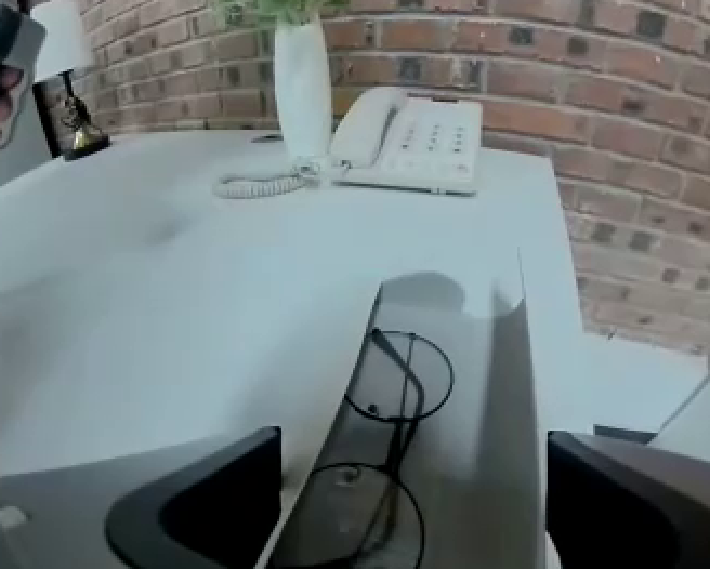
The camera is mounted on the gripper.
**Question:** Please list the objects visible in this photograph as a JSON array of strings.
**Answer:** ["telephone", "coiled cord", "vase", "green plant", "eyeglasses", "open white container", "lamp", "white table", "brick wall", "gripper jaws"]

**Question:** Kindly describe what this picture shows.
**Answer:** Two gripper jaws are positioned around an open white container holding a pair of eyeglasses on a white table, with a corded telephone, a vase of greenery and a lamp near a brick wall.

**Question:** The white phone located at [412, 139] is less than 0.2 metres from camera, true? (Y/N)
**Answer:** N

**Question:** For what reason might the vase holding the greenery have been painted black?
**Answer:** The vase is white, not black.

